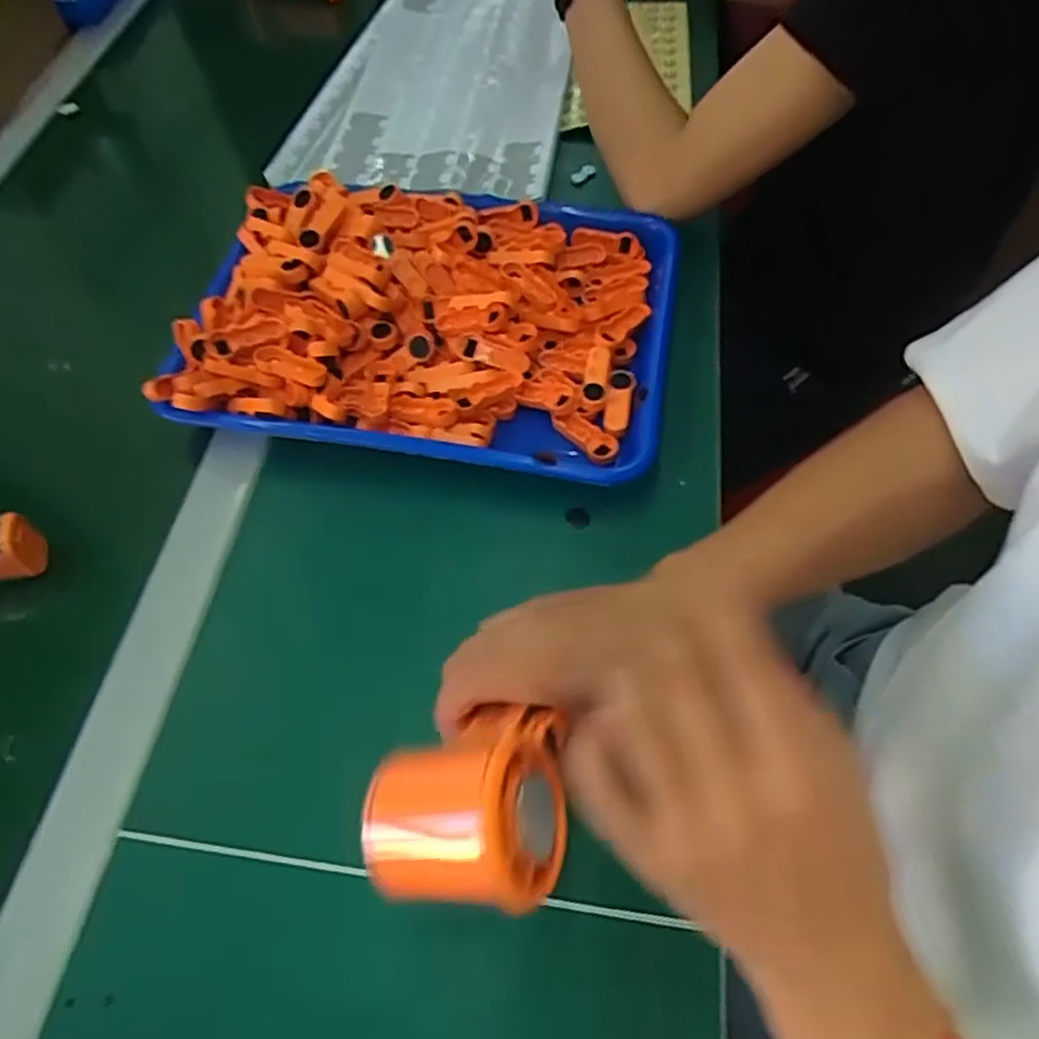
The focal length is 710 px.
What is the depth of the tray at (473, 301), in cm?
50.1
